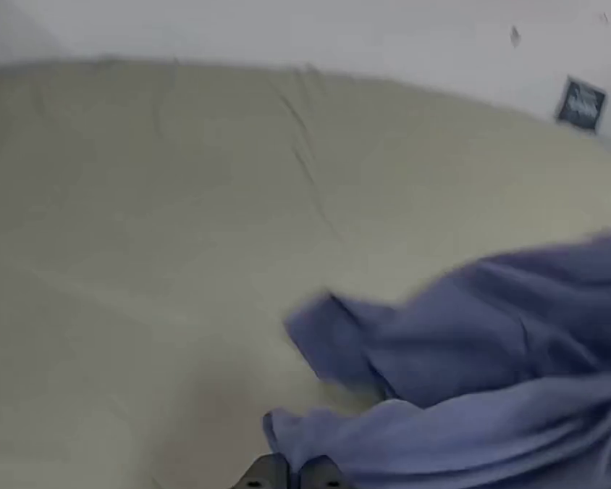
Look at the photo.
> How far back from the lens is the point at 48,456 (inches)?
About 9.1in from the camera.
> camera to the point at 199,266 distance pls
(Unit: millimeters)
396mm, roughly.
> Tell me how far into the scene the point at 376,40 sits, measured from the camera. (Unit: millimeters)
Estimated at 969mm.
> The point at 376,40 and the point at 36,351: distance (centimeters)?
Just about 100.0cm.
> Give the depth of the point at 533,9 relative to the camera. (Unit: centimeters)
Somewhere near 90.3cm.
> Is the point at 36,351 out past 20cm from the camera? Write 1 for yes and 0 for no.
1
